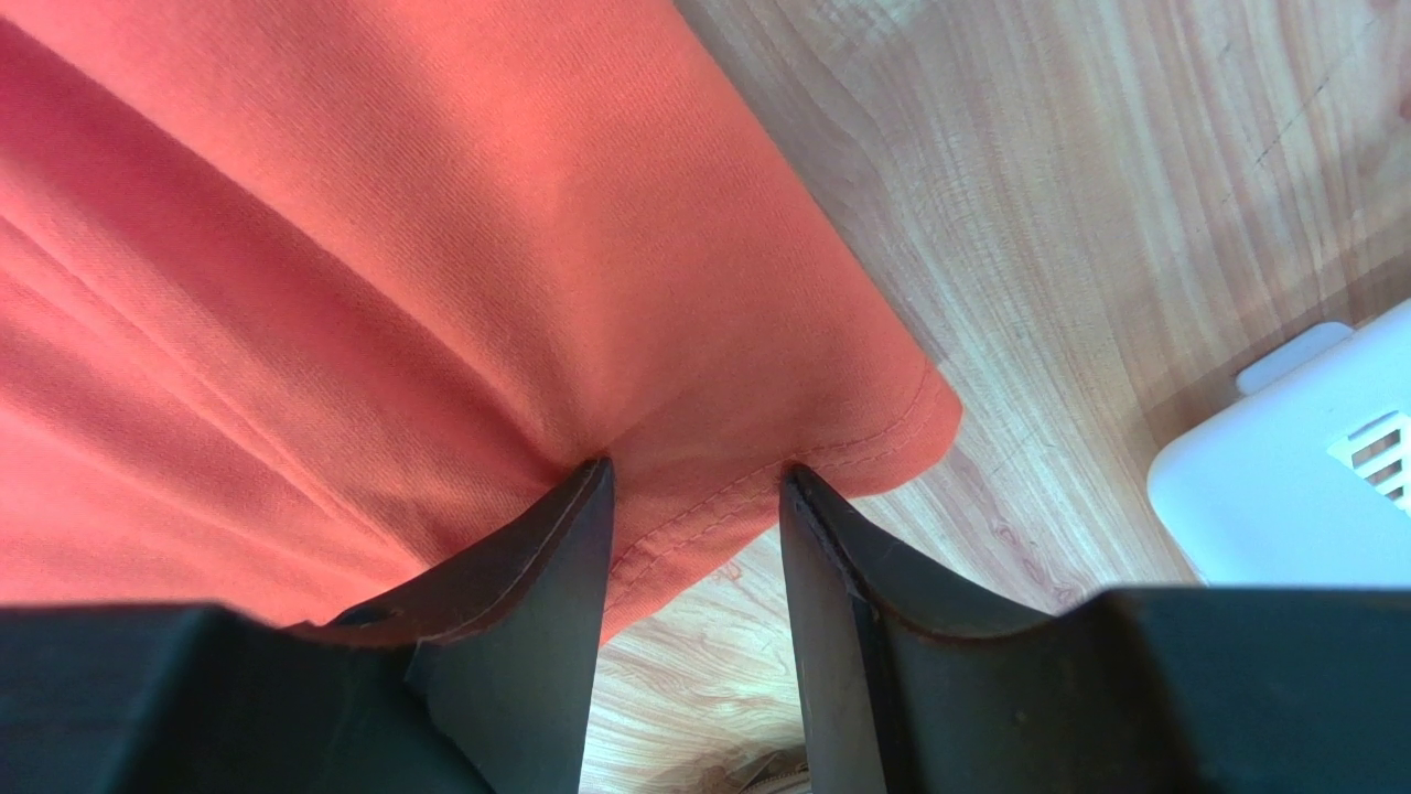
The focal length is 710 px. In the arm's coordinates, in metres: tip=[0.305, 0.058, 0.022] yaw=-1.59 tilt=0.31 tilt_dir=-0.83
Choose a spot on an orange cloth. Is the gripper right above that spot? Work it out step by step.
Orange cloth: pixel (423, 255)
Where the gripper would land: (687, 458)
Offset right in the image ≈ -0.042 m
Offset up in the image ≈ 0.053 m
Image right, in the arm's axes = (cos(yaw), sin(yaw)) = (cos(-1.59), sin(-1.59)) = (-0.019, -1.000)
Image up, in the arm's axes = (-sin(yaw), cos(yaw)) = (1.000, -0.019)
Move = offset right * image right + offset up * image up = -0.042 * (-0.019, -1.000) + 0.053 * (1.000, -0.019) = (0.054, 0.041) m
Goal = tip + move = (0.305, 0.058) + (0.054, 0.041) = (0.359, 0.099) m
Length of the move = sqrt(0.054^2 + 0.041^2) = 0.068 m
Lined up (within 0.02 m)? 0.068 >= 0.02, so no
